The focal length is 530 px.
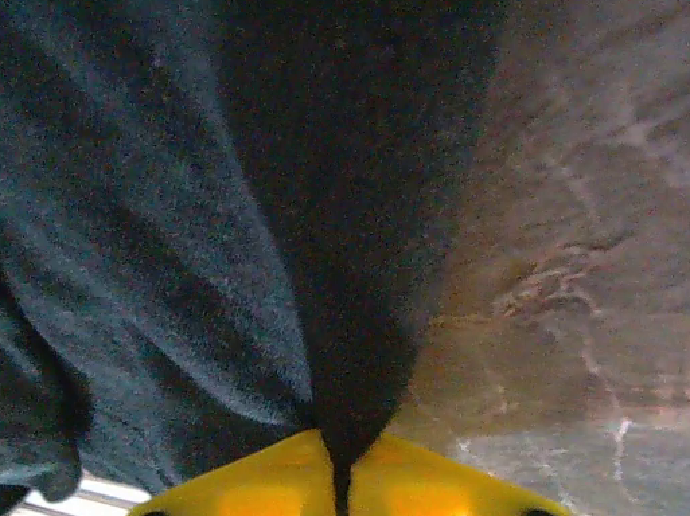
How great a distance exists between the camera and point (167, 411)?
113 mm

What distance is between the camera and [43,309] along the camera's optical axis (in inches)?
4.17

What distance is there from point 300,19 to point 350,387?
5.2cm

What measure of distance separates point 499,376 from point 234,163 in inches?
1.72

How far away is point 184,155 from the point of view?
66mm

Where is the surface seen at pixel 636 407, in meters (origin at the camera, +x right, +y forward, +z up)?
(0.036, 0.065, -0.019)

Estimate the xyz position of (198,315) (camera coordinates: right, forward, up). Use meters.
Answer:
(-0.023, 0.084, -0.009)

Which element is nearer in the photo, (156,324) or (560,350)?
(560,350)

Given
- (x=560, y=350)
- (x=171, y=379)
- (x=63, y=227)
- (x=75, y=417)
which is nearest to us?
(x=560, y=350)

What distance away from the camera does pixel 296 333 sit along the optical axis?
0.077 meters

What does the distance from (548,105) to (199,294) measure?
0.058 m

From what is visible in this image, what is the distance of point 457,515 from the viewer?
2.75 inches

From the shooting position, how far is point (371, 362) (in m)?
0.075

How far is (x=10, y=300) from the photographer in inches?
4.26

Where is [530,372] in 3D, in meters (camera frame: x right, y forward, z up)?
(0.024, 0.067, -0.015)

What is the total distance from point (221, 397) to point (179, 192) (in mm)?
41

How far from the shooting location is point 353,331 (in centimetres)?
7.2

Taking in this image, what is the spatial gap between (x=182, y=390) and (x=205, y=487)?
0.126 ft

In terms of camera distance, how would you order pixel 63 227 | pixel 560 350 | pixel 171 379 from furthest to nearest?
pixel 171 379
pixel 63 227
pixel 560 350

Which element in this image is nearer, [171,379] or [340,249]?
[340,249]

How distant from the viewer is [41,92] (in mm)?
69

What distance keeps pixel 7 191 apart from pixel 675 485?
0.359 feet
